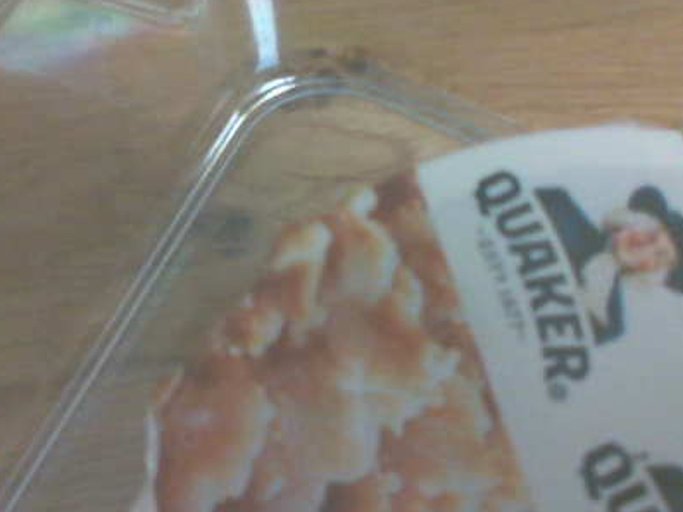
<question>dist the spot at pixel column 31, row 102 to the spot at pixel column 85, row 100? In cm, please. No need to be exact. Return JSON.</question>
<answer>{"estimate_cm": 2}</answer>
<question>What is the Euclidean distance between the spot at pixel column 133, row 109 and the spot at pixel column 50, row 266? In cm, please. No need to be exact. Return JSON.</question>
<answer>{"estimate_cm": 6}</answer>
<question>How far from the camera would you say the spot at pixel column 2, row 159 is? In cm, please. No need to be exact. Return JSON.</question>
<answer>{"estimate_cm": 36}</answer>
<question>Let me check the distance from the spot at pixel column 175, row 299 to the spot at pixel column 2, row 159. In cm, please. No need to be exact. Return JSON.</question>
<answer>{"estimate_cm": 8}</answer>
